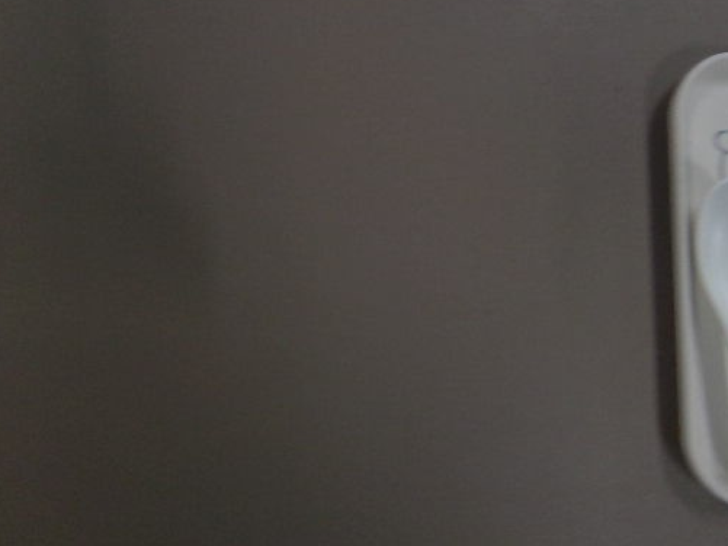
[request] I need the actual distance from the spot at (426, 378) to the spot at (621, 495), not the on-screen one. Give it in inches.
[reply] Just about 4.4 in.
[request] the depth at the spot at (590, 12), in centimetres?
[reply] Roughly 32.1 cm.
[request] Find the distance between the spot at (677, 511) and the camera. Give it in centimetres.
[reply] 32.7 cm from the camera.
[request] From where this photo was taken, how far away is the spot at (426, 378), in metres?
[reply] Depth: 0.309 m.
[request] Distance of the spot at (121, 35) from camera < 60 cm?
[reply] Yes.
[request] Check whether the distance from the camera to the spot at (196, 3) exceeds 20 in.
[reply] No.
